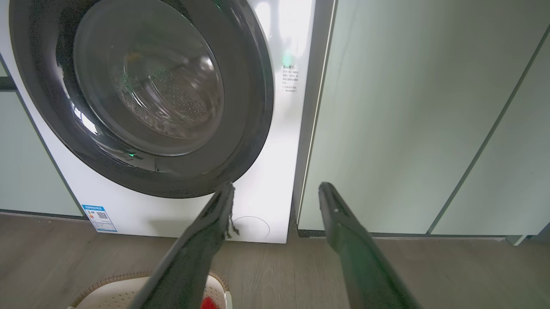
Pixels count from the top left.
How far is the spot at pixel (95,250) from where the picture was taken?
24.6 inches
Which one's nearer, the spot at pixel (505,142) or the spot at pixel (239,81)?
The spot at pixel (239,81)
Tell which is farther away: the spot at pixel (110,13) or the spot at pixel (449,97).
The spot at pixel (449,97)
